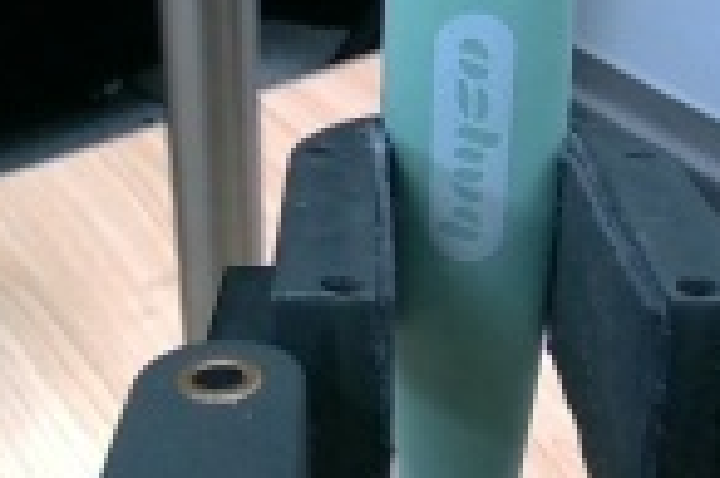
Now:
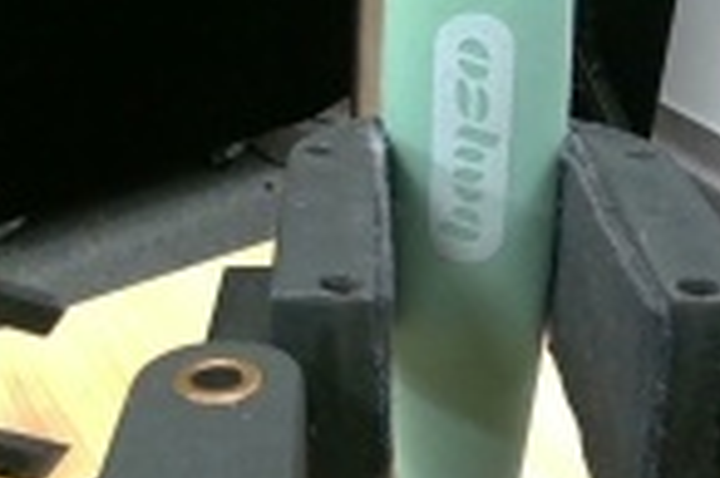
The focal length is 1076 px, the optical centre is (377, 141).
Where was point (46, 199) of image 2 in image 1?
out of view
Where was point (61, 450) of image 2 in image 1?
out of view
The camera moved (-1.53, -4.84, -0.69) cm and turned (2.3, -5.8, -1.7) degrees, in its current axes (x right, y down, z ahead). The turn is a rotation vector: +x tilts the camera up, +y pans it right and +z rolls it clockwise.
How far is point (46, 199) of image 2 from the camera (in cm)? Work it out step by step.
Match in image 1: out of view, so can't triangulate
Estimated depth ≈ 164.8 cm
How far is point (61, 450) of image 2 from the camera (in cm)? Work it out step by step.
Match in image 1: out of view, so can't triangulate
Estimated depth ≈ 56.0 cm
